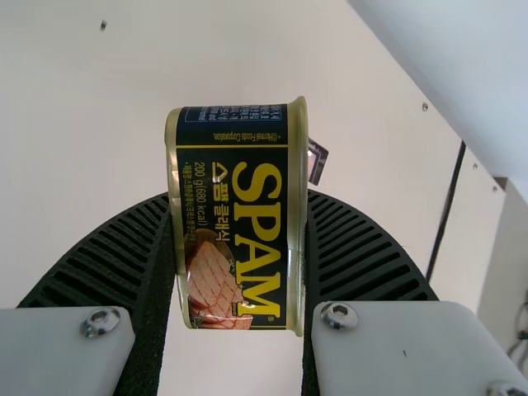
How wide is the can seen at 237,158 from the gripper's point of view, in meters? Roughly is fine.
0.05 m

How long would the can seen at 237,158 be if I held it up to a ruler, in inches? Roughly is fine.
3 in

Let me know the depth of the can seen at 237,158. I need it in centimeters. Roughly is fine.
11 cm

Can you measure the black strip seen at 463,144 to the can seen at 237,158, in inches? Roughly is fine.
29 in

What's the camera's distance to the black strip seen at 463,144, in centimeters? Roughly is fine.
68 cm

